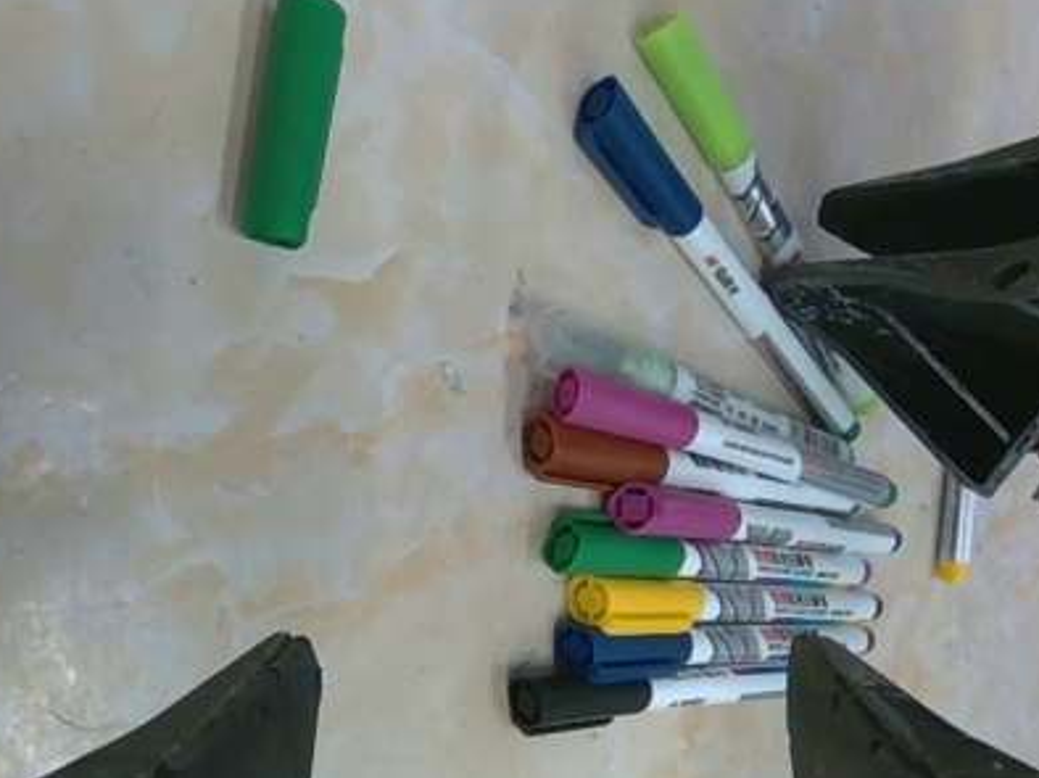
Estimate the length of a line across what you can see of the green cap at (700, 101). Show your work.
Actual size: about 4.0 cm
Opposite edges: (658, 24), (737, 167)
Apparent size = sqrt((737 - 658)^2 + (167 - 24)^2) = 163 px
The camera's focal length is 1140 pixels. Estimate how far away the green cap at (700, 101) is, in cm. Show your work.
Depth = focal length * actual size / apparent size = 1140 * 4.0 / 163 = 28.0 cm
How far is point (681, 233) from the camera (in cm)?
27.5
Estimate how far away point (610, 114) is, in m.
0.25
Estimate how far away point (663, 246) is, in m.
0.28
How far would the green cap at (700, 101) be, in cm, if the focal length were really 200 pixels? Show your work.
Depth = focal length * actual size / apparent size = 200 * 4.0 / 163 = 4.9 cm
